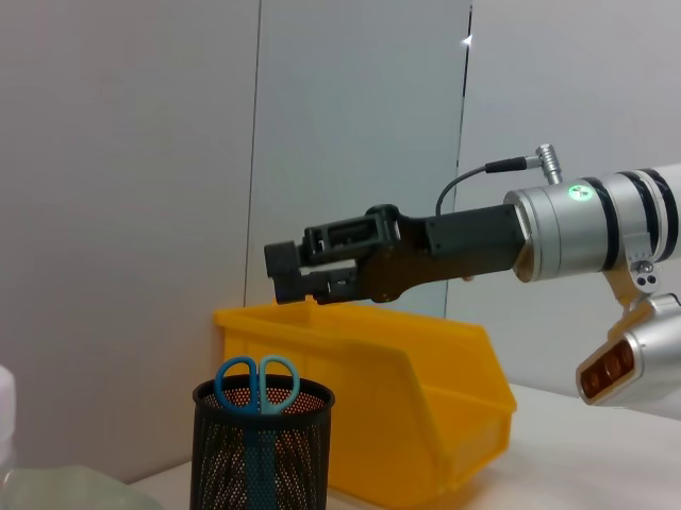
How far away does the trash can at (374, 403) sit from the point where this was shot? No need to be exact.
approximately 46cm
How far away does the pen holder at (262, 446) sit from the point where this was shot? No need to be exact.
approximately 35cm
How far away does the spot at (520, 63) sit from the point where this was shot? No need to be exact.
approximately 83cm
How far away does the spot at (90, 231) sit from the point where this was shot? No need to be exact.
approximately 44cm
How far away does the spot at (193, 463) sit from the point where this was shot? No need to be exact.
approximately 37cm
How far away does the spot at (537, 328) sit from the point where this was shot? No need to be exact.
approximately 83cm
The spot at (66, 255) — depth? No need to be exact.
approximately 43cm
which one closer to camera, the spot at (459, 123) or the spot at (167, 49)?
the spot at (167, 49)
